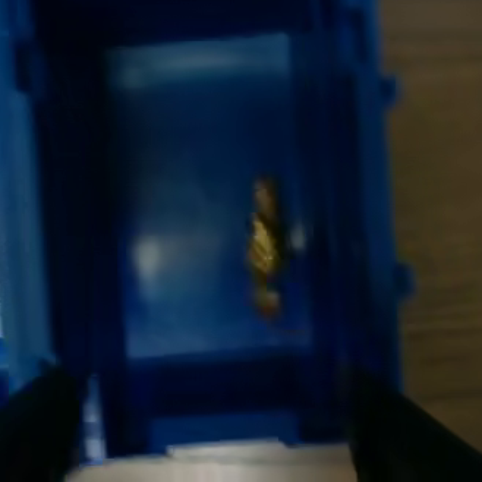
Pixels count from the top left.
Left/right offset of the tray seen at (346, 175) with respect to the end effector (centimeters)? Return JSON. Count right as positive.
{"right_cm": 4}

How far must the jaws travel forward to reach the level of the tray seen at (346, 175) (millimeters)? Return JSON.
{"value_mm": 58}

